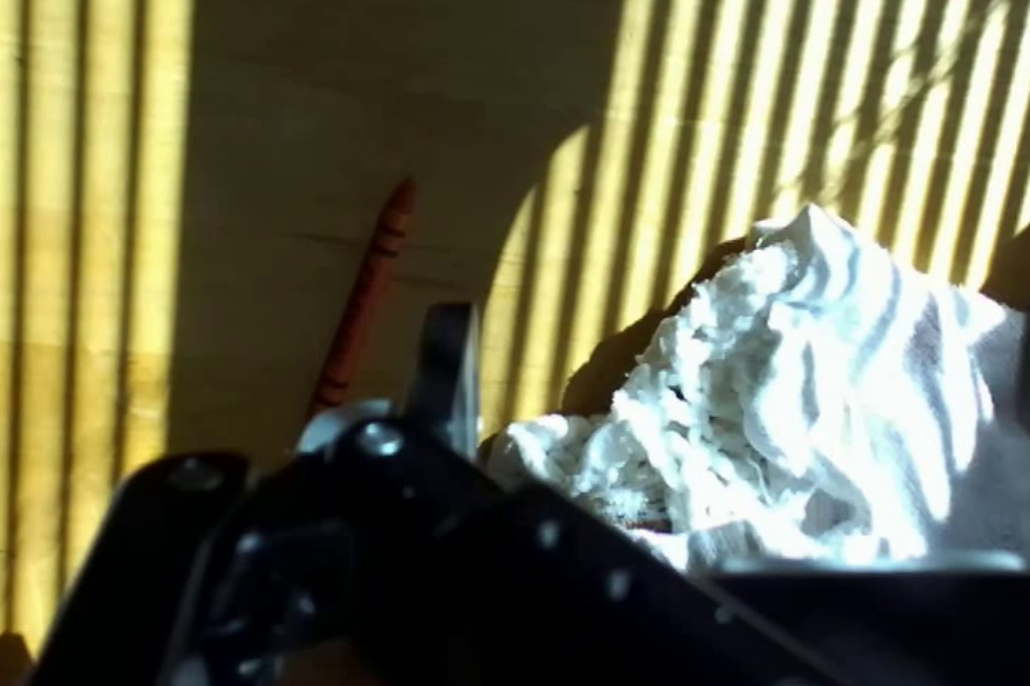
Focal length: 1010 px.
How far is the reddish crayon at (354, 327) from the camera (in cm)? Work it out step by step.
True size ≈ 7.8 cm
Edges: (324, 409), (409, 179)
Size in the image = √((409 − 324)² + (409 − 179)²) = 245 px
Distance from the camera = focal length × true size ÷ size in the image = 1010 × 7.8 ÷ 245 = 32.2 cm
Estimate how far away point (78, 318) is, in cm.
30.9
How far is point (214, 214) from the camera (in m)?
0.31
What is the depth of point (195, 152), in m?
0.30
